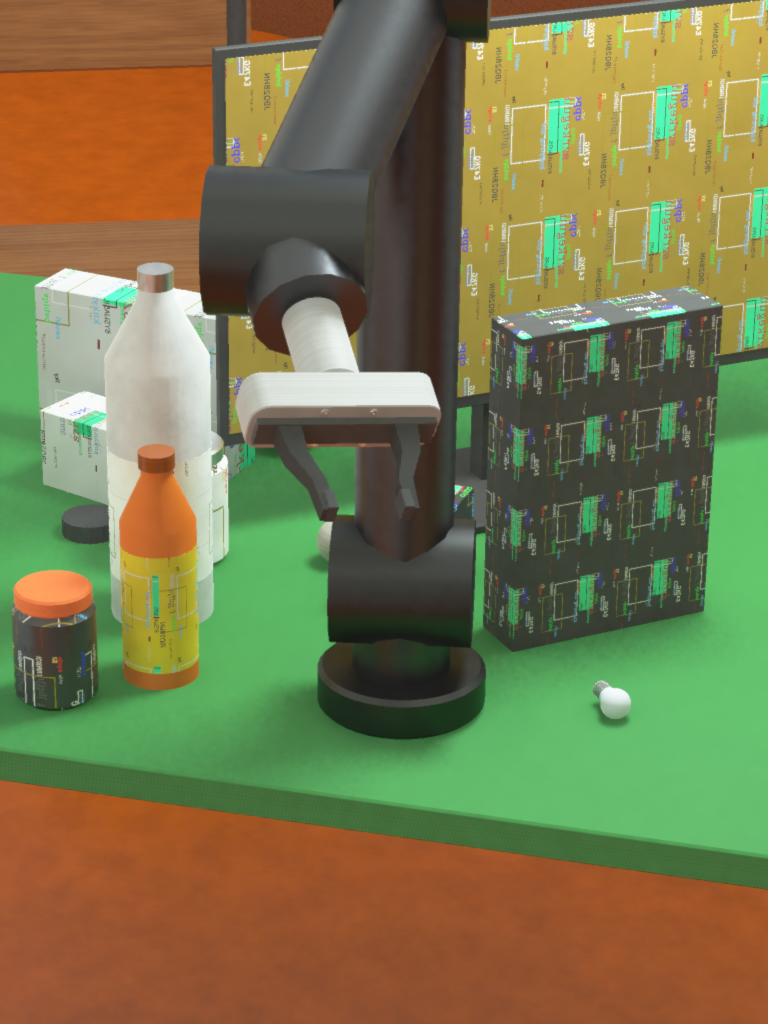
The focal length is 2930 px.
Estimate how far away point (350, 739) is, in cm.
232.5
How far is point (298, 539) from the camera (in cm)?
266.8
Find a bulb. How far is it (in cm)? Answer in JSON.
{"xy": [612, 700], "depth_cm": 234.7}
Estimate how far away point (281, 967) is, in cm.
328.7
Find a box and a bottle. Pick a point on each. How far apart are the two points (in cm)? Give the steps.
Box: at (599, 465), depth ≈ 243.2 cm
Bottle: at (159, 577), depth ≈ 235.5 cm
Gap in the image plane ≈ 37.1 cm
Depth gap = 243.2 − 235.5 = 7.7 cm
Distance = √(gap in the image plane² + depth gap²) = √(37.1² + 7.7²) = 37.9 cm
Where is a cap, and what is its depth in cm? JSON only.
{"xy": [86, 524], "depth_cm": 265.4}
